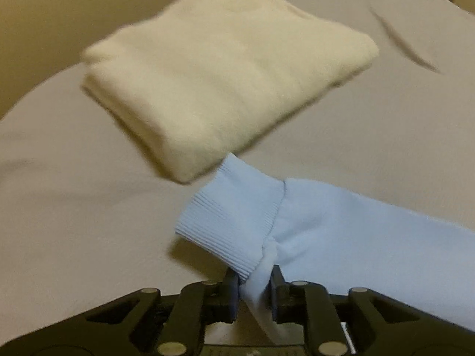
[request] The light blue sweatshirt at pixel 334,237 lands on which side, left or right, if the image is flipped top-to-bottom?
[reply] right
[request] For a person standing where the camera is and facing the same way, which hand, right or left, is nearer to the light blue sweatshirt at pixel 334,237?
[reply] right
